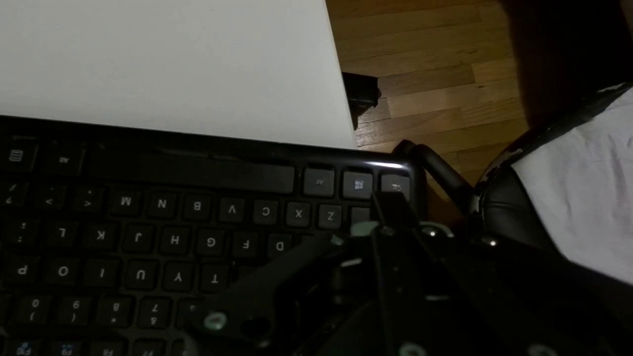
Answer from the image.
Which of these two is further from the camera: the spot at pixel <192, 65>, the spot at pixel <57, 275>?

The spot at pixel <192, 65>

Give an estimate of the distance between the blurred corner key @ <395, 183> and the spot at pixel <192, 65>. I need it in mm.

Approximately 151 millimeters

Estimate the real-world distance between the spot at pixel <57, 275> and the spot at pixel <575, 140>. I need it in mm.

Approximately 672 millimeters

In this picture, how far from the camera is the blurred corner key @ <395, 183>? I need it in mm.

Approximately 227 millimeters

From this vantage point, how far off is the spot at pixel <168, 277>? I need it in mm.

Approximately 195 millimeters

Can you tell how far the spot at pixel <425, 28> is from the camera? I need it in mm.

Approximately 1094 millimeters

